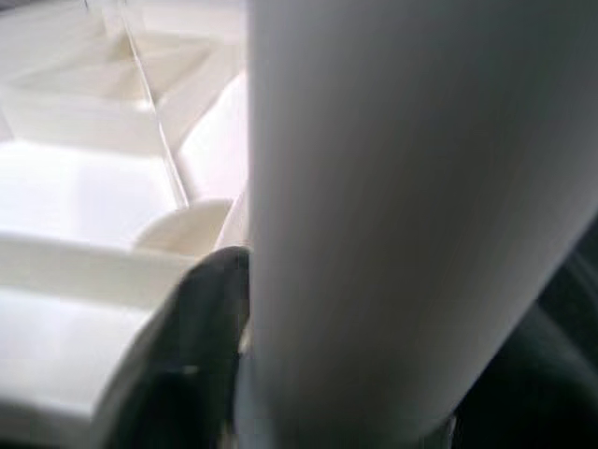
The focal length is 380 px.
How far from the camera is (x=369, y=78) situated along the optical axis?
0.133 ft

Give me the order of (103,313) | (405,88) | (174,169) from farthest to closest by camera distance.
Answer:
(174,169), (103,313), (405,88)

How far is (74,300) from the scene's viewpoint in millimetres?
141

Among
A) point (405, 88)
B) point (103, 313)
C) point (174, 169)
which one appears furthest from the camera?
point (174, 169)

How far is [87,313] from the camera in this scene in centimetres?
13.6

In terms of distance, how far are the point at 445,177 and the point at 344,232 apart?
0.047 ft

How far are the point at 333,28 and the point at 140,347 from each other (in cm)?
5.4

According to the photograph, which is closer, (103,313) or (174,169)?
(103,313)

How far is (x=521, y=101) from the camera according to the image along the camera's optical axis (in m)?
0.039

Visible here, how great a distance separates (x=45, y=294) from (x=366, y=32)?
0.506ft

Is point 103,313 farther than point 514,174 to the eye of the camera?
Yes

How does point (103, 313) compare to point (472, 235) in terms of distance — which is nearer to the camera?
point (472, 235)

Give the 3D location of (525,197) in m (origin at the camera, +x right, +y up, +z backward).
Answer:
(0.028, 0.003, -0.046)

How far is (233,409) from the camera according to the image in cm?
6.2

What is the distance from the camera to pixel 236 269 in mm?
70

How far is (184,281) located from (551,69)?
0.208 feet

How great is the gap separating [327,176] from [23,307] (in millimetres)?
142

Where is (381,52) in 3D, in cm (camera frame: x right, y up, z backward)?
(0.9, 1.7, -3.9)

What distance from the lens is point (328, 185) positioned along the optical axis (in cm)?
4.8

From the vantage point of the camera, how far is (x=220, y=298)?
2.61 inches

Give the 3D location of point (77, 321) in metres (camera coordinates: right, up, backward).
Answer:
(-0.079, -0.036, -0.134)

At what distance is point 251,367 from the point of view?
2.60 inches
